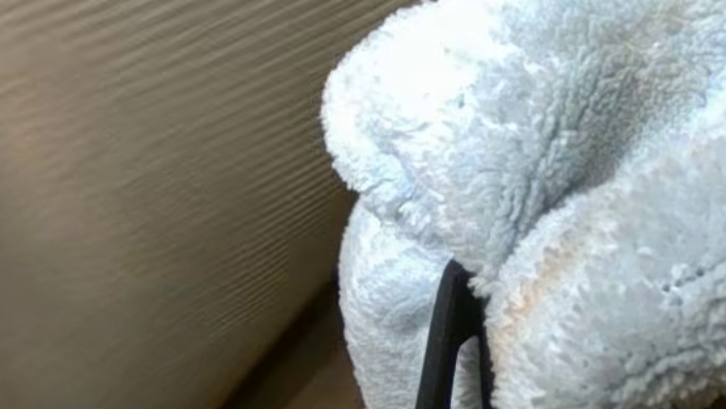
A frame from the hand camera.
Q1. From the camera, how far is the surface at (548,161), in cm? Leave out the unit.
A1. 10.0

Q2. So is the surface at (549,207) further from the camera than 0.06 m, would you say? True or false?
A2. True.

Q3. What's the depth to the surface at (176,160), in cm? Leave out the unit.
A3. 24.7

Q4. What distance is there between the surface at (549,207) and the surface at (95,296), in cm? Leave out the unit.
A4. 21.1

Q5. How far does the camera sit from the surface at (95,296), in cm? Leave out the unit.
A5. 28.0

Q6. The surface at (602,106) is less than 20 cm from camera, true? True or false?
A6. True.

